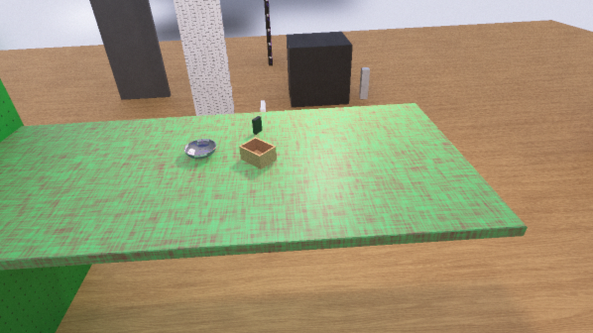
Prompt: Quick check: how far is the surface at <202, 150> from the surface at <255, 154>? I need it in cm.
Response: About 19.5 centimetres

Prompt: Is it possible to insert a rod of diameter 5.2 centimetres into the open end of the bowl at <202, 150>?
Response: Yes

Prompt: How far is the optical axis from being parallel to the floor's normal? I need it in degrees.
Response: About 55 deg

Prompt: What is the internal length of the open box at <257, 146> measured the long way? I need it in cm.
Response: About 7.6 centimetres

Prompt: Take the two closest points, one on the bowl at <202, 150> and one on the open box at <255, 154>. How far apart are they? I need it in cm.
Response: About 7.7 centimetres

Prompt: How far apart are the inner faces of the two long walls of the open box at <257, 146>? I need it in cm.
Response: About 5.6 centimetres

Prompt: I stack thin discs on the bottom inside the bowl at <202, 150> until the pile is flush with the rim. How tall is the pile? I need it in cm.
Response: About 2.1 centimetres

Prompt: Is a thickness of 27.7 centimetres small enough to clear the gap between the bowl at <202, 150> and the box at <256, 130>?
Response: No

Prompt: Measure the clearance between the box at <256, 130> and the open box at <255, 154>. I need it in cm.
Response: About 9.3 centimetres

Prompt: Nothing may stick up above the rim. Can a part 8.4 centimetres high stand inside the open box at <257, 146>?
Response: No

